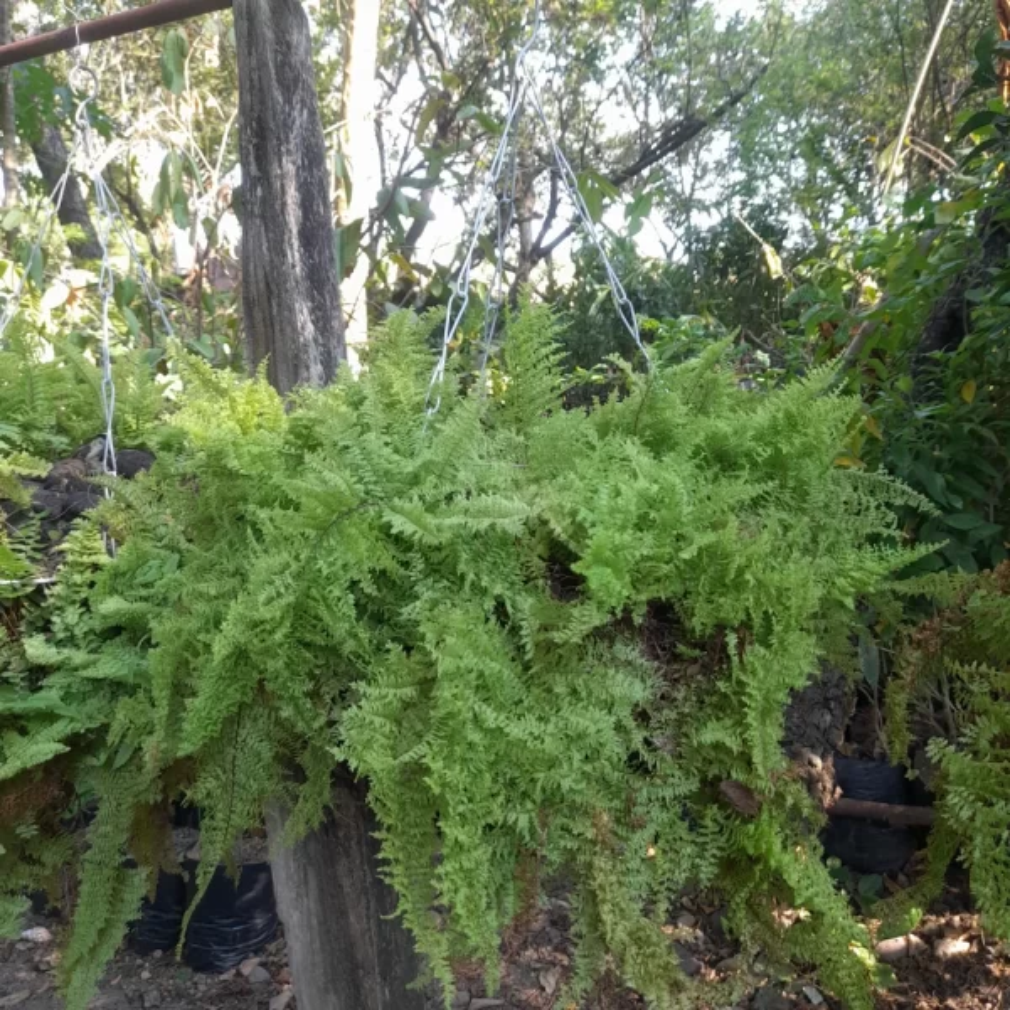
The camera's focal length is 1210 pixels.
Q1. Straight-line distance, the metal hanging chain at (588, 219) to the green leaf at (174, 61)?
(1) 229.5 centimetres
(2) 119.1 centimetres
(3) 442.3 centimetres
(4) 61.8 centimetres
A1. (2)

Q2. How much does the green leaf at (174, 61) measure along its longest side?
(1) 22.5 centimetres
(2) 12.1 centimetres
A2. (2)

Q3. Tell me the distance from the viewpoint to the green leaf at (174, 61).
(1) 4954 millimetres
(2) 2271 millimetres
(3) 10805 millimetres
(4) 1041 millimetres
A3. (2)

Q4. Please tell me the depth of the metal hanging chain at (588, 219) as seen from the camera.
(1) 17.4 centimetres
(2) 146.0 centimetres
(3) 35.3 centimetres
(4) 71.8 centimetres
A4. (2)

